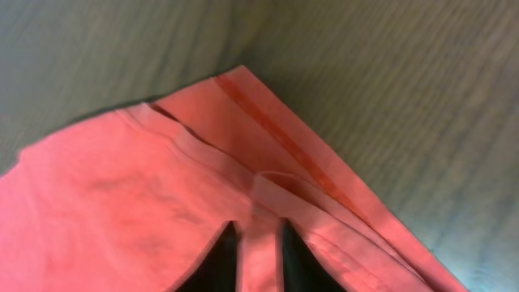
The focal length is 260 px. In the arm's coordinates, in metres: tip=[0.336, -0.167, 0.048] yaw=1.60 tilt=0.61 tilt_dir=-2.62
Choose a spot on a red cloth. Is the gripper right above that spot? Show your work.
Red cloth: pixel (125, 191)
Going straight down, the gripper lands at: (288, 216)
Gap right in the picture ≈ -0.118 m
Gap up in the picture ≈ 0.011 m
Picture right, in the arm's axes = (cos(yaw), sin(yaw)) = (cos(1.60), sin(1.60)) = (-0.029, 1.000)
Picture up, in the arm's axes = (-sin(yaw), cos(yaw)) = (-1.000, -0.029)
Move = gap right × picture right + gap up × picture up = -0.118 × (-0.029, 1.000) + 0.011 × (-1.000, -0.029) = (-0.008, -0.118) m
Goal = tip + move = (0.336, -0.167) + (-0.008, -0.118) = (0.328, -0.285) m
Distance to move = √((-0.008)² + (-0.118)²) = 0.118 m
Lined up (within 0.02 m)? 0.118 ≥ 0.02, so no
